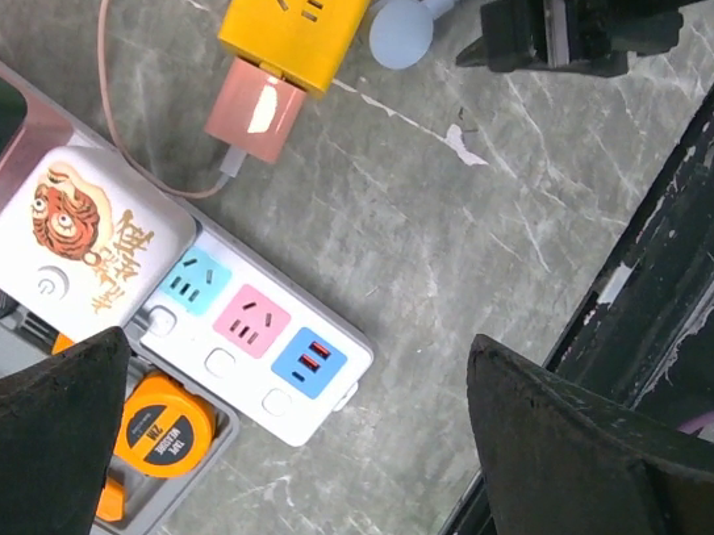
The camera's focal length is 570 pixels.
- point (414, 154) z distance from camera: 34.8 cm.
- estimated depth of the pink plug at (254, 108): 29.3 cm.
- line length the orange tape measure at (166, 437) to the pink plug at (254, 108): 19.9 cm.
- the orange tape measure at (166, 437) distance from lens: 33.3 cm.
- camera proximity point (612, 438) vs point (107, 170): Point (612, 438).
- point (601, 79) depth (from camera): 35.4 cm.
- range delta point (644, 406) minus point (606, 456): 31.9 cm.
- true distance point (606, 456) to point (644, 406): 36.4 cm.
